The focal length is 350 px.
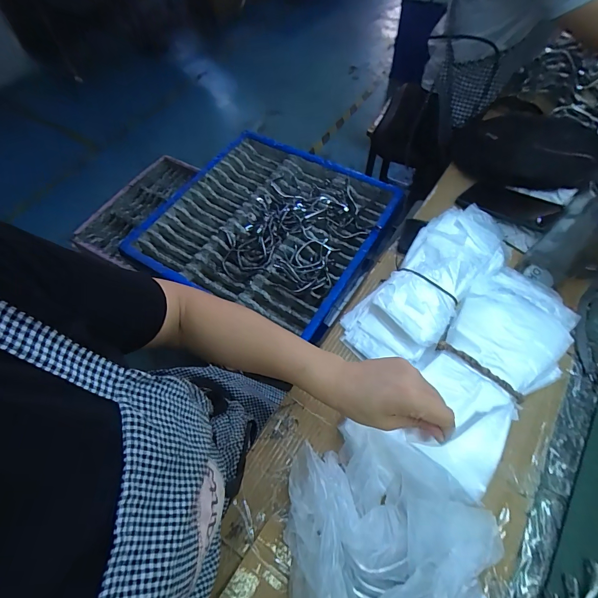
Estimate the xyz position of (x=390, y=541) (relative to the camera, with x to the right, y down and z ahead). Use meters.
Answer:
(0.092, 0.243, 0.352)

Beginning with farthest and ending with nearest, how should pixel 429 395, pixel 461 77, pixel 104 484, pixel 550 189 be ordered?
pixel 461 77 → pixel 550 189 → pixel 429 395 → pixel 104 484

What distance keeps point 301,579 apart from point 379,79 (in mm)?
2432

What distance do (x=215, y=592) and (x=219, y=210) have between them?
866mm

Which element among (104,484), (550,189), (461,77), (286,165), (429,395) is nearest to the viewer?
(104,484)

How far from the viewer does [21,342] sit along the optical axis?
0.695ft

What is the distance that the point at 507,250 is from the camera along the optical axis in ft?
1.901

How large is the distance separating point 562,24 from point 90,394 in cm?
93.4

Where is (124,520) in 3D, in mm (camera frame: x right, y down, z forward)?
(-111, 141, 223)

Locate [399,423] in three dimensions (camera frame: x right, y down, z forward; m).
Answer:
(0.098, 0.122, 0.341)

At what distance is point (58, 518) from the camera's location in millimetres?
197

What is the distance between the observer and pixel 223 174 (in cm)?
106.1

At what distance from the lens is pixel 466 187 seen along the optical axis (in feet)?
2.262

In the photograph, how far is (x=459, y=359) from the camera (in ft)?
1.526

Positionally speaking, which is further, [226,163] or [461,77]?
[226,163]

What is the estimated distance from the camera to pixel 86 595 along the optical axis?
0.630 feet

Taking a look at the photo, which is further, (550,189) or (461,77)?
(461,77)

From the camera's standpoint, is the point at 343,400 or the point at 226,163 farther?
the point at 226,163

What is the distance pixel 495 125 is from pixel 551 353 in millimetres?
447

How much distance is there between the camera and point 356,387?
337 mm

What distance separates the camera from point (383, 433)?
1.413 feet

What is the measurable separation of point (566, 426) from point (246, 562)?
0.438 m

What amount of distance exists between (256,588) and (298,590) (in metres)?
0.058
